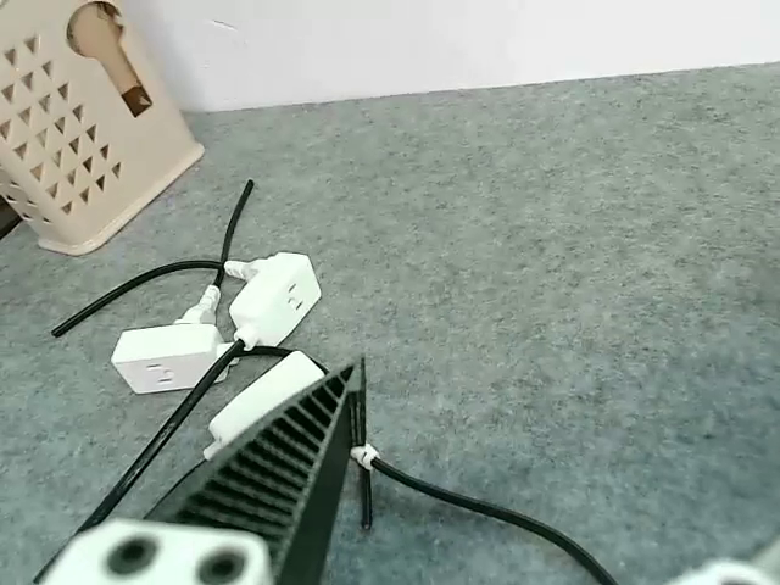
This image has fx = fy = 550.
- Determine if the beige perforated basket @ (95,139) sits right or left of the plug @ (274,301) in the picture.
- Left
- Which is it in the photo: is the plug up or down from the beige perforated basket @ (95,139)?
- Down
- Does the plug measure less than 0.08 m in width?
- Yep
